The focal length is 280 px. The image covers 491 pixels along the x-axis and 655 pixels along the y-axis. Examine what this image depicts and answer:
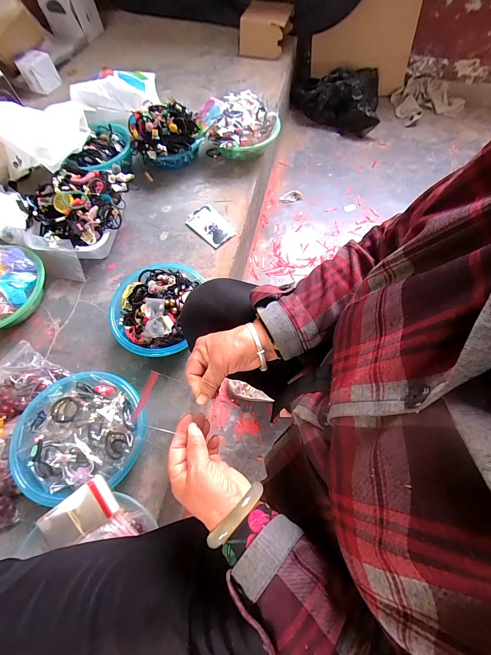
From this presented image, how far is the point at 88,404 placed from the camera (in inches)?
21.13

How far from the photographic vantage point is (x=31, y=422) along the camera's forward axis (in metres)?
0.519

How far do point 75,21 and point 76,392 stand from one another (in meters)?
1.864

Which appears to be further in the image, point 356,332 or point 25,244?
point 25,244

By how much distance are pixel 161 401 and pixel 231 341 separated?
0.355 metres

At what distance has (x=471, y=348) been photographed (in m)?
0.139

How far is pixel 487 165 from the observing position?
182 millimetres

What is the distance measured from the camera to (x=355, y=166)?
1.199 metres

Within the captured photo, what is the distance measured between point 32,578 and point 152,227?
773 mm

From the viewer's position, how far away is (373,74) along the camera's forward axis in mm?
1213

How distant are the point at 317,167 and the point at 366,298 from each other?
1178mm

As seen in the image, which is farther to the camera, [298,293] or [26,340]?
[26,340]

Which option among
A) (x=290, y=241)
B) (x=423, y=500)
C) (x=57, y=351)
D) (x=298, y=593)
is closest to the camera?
(x=423, y=500)

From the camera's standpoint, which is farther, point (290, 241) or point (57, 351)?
point (290, 241)

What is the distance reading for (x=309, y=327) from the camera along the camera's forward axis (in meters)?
0.347

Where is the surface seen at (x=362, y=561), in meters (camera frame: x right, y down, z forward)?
(0.078, 0.156, 0.189)

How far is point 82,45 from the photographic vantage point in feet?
4.417

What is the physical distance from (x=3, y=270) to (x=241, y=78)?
1.164 metres

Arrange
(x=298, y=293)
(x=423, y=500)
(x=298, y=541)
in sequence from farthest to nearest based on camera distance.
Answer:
(x=298, y=293), (x=298, y=541), (x=423, y=500)

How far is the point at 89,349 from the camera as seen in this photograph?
2.207ft

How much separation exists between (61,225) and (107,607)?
0.749 meters

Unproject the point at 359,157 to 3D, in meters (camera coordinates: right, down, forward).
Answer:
(0.490, -0.728, 1.216)

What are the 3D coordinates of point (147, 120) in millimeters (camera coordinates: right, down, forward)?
(-279, -589, 811)
